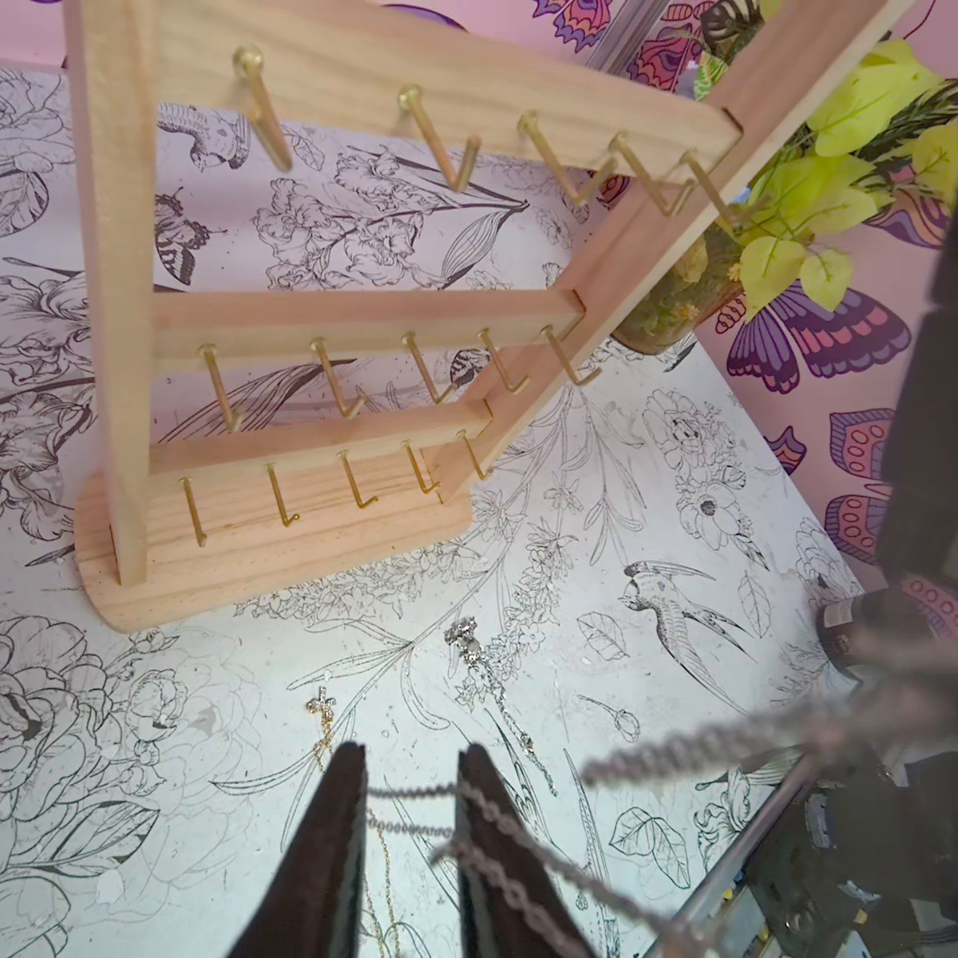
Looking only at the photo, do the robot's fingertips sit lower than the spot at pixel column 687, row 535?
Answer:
Yes.
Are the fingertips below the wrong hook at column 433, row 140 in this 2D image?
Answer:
Yes.
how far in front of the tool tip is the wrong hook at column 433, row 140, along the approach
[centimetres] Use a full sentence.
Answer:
Only counting the approach direction, the wrong hook at column 433, row 140 is forward of the fingertip plane by 8.5 cm.
